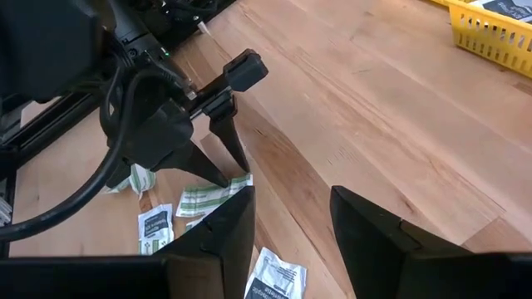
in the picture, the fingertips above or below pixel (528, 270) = above
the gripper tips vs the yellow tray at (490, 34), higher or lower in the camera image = lower
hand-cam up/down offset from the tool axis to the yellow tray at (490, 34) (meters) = 0.067 up
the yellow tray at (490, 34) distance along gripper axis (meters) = 0.145
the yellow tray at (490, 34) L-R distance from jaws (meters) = 0.172 right
